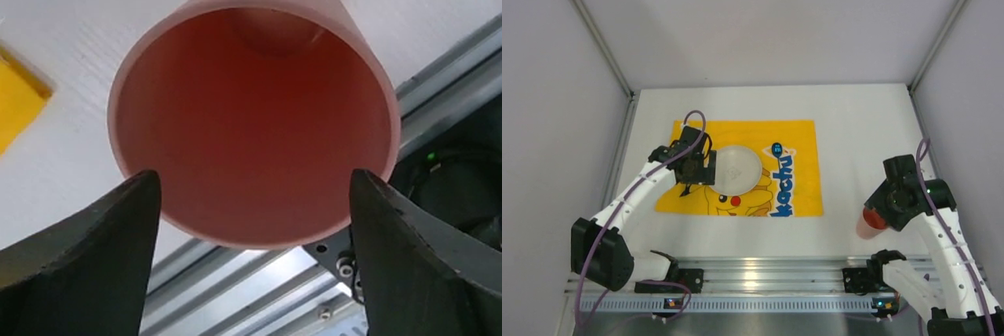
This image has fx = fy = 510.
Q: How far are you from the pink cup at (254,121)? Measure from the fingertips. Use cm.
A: around 7.7 cm
